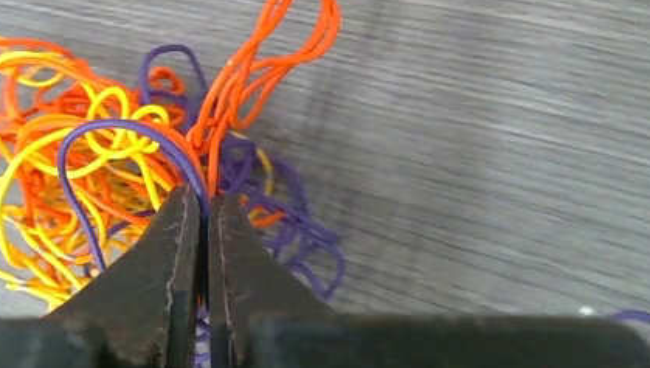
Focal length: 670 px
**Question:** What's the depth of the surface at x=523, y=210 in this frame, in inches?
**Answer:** 7.3 inches.

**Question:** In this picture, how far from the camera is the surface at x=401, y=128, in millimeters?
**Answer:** 196 millimeters.

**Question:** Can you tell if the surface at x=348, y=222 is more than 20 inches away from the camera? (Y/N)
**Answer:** N.

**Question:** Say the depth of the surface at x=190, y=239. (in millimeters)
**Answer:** 109 millimeters.

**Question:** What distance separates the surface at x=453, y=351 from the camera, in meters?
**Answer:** 0.036 meters.

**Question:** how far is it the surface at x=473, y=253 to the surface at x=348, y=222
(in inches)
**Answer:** 1.4 inches.

